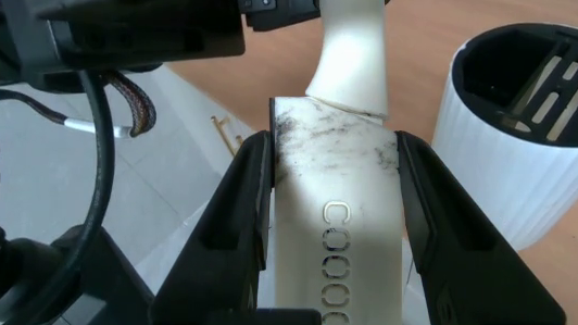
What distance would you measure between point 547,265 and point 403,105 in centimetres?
29.1

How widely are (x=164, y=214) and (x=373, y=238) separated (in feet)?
4.24

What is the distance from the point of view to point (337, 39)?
14.5 cm

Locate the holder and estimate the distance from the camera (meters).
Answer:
[550,142], 0.251 meters

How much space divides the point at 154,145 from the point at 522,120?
1057 millimetres

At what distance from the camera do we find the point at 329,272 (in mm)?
133

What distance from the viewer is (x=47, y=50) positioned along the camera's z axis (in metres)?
0.13

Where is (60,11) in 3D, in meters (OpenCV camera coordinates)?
(-0.072, -0.048, 0.112)

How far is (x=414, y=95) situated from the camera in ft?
1.85

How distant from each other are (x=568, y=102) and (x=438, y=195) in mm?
251

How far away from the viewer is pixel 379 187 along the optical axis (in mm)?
137

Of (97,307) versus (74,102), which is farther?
(74,102)

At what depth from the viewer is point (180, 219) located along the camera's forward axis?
138.4 centimetres

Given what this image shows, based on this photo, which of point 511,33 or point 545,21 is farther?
point 545,21

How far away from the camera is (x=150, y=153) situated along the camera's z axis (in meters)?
1.14

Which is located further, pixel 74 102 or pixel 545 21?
pixel 74 102

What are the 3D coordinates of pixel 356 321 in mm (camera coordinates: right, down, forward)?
(24, 56, 124)

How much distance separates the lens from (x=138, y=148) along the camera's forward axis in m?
1.10
